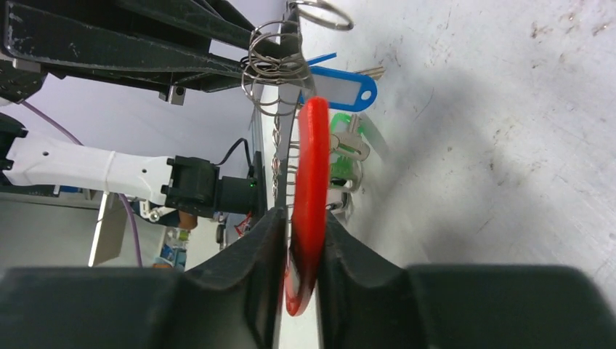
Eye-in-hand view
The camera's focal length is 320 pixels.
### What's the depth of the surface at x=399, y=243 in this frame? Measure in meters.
0.162 meters from the camera.

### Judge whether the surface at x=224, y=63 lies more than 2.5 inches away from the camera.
Yep

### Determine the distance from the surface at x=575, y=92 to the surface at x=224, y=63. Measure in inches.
Close to 5.5 inches.

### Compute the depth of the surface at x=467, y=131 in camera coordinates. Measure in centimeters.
The surface at x=467, y=131 sits about 12.9 centimeters away.

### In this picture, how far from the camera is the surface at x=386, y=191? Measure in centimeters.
I'd estimate 17.9 centimeters.

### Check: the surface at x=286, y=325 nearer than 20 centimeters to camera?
Nope

